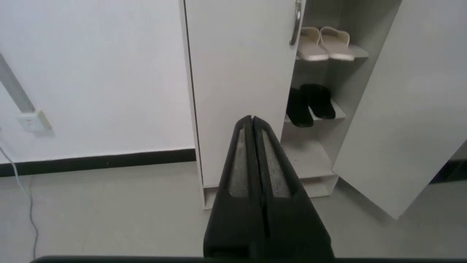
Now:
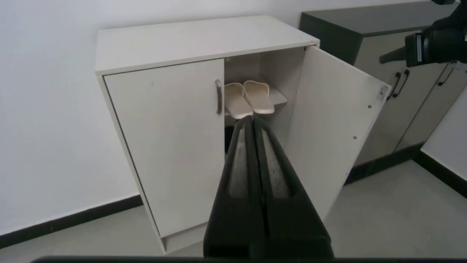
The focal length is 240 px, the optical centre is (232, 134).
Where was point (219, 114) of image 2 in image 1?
[292, 46]
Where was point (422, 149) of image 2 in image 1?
out of view
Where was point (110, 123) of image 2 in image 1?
[176, 63]
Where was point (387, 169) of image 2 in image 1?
out of view
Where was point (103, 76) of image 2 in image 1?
out of view
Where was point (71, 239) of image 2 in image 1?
[122, 177]
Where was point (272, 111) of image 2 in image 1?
[352, 58]
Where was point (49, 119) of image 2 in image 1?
[124, 49]
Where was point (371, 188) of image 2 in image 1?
[452, 194]
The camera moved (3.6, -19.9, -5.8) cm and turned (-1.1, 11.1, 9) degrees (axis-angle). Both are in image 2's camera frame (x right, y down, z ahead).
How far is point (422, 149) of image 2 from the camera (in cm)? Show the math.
In image 1: out of view, so can't triangulate
Depth ≈ 156.9 cm
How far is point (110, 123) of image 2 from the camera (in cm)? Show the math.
In image 1: (176, 63)
Lens distortion: small
With the camera's turn undone = (176, 63) rotated by (1.1, -11.1, -9) degrees = (112, 67)
Shift in y = 67 - 123 = -56 px
Pixels from centre = 67 - 134 = -67 px
Depth = (focal length × move down - pixels from centre × move ahead) / shift = (240 × (-19.9) - (-67) × (-5.8)) / (-56) = (-4776 - 388.6) / (-56) = -5164.6 / (-56) = 92.2 cm
